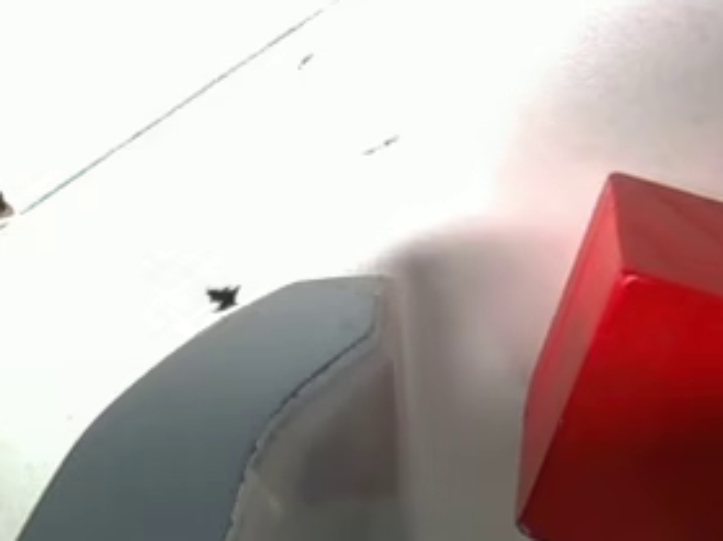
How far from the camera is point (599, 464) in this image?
12.0 cm

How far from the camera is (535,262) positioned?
0.158 metres

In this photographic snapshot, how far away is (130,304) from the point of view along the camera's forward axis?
0.173 m

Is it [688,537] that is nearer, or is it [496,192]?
[688,537]

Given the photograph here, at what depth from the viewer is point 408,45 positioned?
149 millimetres

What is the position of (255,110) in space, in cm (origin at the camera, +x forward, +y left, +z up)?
(15.7, 1.6, 2.4)

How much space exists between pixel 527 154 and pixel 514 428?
47 millimetres

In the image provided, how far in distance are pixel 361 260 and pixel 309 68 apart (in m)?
0.031

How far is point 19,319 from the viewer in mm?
179

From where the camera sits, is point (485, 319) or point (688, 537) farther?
point (485, 319)

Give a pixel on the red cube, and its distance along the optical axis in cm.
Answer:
(719, 392), 11.5 cm

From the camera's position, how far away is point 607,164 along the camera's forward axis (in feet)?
0.492

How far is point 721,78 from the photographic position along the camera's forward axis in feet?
0.468

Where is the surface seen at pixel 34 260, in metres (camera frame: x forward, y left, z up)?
(0.174, 0.055, 0.001)

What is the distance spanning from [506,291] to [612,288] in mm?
45

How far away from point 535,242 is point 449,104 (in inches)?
0.97

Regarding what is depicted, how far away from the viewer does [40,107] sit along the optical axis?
0.535 feet

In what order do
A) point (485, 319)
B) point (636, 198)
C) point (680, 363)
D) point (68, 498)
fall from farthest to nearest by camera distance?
point (485, 319) → point (636, 198) → point (680, 363) → point (68, 498)
